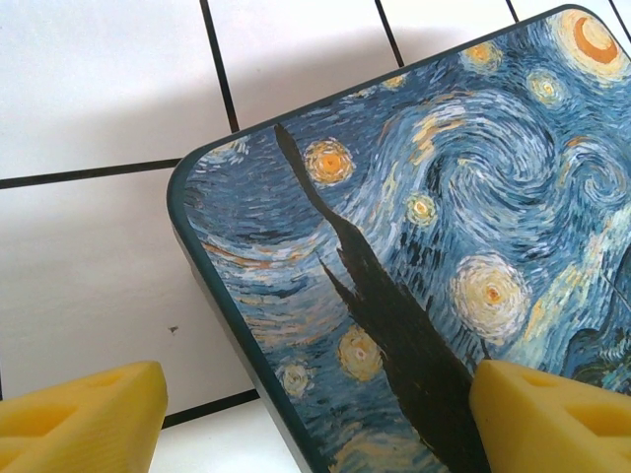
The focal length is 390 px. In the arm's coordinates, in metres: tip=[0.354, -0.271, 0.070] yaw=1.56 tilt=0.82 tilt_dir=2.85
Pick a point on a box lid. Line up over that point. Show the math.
Box lid: at (414, 227)
Going straight down, the gripper lands at: (319, 380)
Gap right in the picture ≈ 0.022 m
Gap up in the picture ≈ 0.037 m
Picture right, in the arm's axes = (cos(yaw), sin(yaw)) = (cos(1.56), sin(1.56)) = (0.011, 1.000)
Picture up, in the arm's axes = (-sin(yaw), cos(yaw)) = (-1.000, 0.011)
Move = gap right × picture right + gap up × picture up = 0.022 × (0.011, 1.000) + 0.037 × (-1.000, 0.011) = (-0.037, 0.022) m
Goal = tip + move = (0.354, -0.271) + (-0.037, 0.022) = (0.317, -0.249) m
Length of the move = √((-0.037)² + 0.022²) = 0.043 m
Already lined up (within 0.02 m)? 0.043 ≥ 0.02, so no
